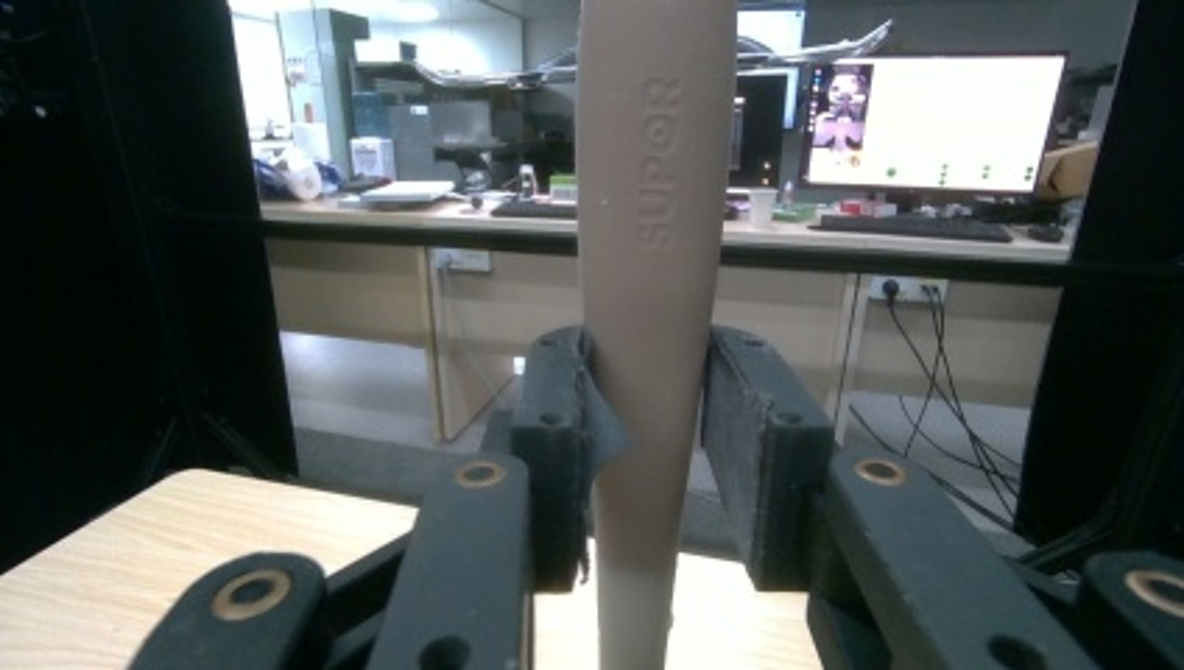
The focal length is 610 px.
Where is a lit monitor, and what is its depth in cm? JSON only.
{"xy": [931, 118], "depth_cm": 160.7}
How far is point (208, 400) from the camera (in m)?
1.518
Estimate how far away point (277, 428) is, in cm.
159.7
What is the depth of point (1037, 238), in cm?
142.6
